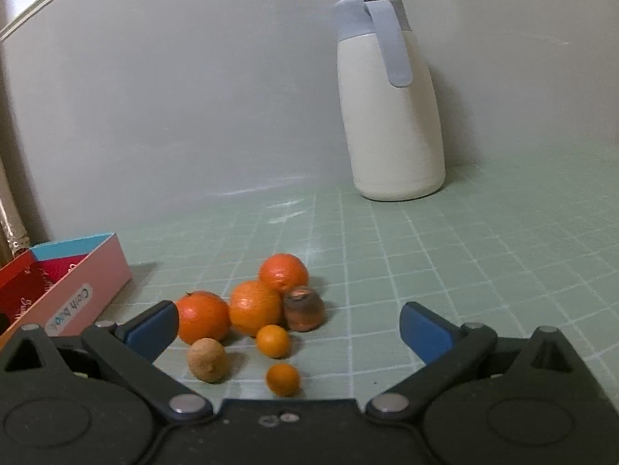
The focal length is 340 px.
Looking at a see-through print of this image from behind, is the tan kiwi-like fruit seen at [207, 359] to the right or left of the white thermos jug seen at [391, 104]?
right

If only a small saucer is free to put one down on, which would fit on it less easily, the tan kiwi-like fruit seen at [207, 359] or the white thermos jug seen at [391, 104]?
the white thermos jug

Using a camera frame where z increases straight out from the lens, is the z value of the white thermos jug seen at [391, 104] larger than that of the tan kiwi-like fruit seen at [207, 359]?
yes

If the box seen at [82, 293] were knocked straight sideways toward the closer of the photo's left and right edges, which edge would it head for, left or right?
left

Filling the blank in 'the tan kiwi-like fruit seen at [207, 359] is to the ___ of the brown fruit seen at [303, 308]', which word makes it true, left or right?
left

If a fog effect that thickens with distance were added to this image, which of the tan kiwi-like fruit seen at [207, 359] or the white thermos jug seen at [391, 104] would look more washed out?
the white thermos jug

